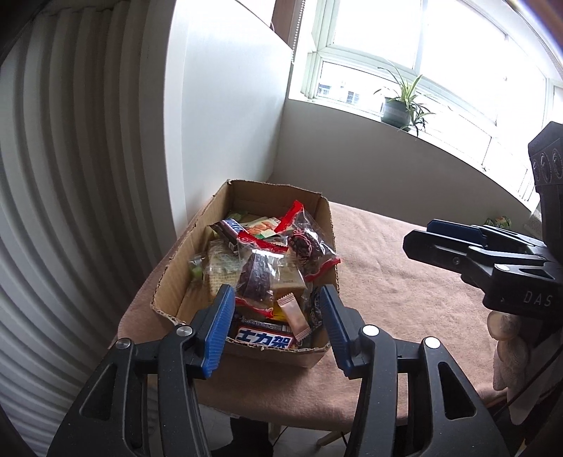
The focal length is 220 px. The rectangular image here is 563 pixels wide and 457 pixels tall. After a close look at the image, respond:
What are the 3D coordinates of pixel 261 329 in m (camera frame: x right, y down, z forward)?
(-0.016, 0.094, 0.198)

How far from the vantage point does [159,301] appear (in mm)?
176

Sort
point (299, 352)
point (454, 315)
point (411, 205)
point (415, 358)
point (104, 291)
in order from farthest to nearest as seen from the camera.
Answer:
point (411, 205)
point (104, 291)
point (454, 315)
point (299, 352)
point (415, 358)

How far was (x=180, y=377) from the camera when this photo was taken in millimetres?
52

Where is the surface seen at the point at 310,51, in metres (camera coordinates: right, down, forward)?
(0.212, -1.168, 1.007)

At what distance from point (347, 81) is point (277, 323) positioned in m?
1.573

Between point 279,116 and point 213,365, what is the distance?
0.798 m

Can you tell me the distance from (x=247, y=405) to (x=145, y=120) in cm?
31.5

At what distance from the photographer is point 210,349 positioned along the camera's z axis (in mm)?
72

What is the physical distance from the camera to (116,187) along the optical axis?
0.856 feet

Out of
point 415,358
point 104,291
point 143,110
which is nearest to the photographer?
point 415,358

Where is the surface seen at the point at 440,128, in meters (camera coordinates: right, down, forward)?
(1.233, -0.797, 1.151)

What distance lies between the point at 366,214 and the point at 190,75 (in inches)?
16.57

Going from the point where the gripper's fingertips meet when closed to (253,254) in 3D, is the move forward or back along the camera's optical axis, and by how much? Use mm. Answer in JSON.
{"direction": "forward", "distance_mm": 78}

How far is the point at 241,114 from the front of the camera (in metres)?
0.401

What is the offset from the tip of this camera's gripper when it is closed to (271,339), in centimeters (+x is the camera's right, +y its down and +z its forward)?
(-0.6, 6.8, 6.3)

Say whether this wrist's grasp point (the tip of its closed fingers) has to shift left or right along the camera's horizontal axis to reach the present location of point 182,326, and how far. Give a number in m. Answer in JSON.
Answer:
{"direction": "left", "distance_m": 0.039}

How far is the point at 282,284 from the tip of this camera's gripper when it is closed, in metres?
0.102

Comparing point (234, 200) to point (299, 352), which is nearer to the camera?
point (299, 352)

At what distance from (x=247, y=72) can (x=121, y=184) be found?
31.9cm

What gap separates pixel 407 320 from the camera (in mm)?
249

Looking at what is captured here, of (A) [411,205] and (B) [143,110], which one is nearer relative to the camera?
(B) [143,110]

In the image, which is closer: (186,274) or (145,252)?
(186,274)

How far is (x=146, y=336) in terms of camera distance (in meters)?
0.184

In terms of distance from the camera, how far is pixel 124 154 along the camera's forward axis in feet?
0.723

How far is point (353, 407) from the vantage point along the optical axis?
158 millimetres

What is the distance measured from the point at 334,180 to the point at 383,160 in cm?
21.7
